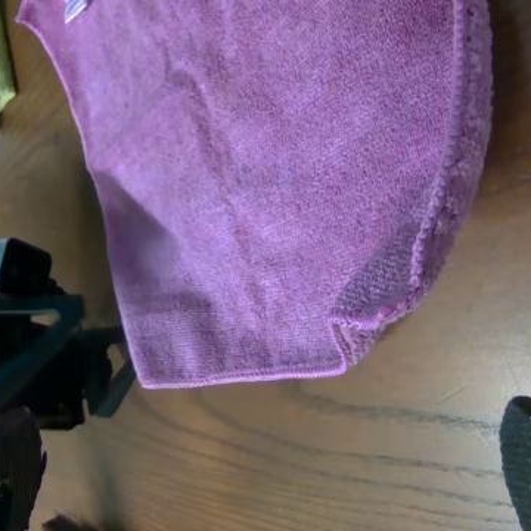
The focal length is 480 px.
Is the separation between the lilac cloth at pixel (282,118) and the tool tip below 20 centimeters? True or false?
True

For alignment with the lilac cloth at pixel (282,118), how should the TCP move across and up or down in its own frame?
0.9 centimeters to the right / 4.2 centimeters up

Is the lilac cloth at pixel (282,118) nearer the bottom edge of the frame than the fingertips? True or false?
False

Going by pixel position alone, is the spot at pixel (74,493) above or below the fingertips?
Below

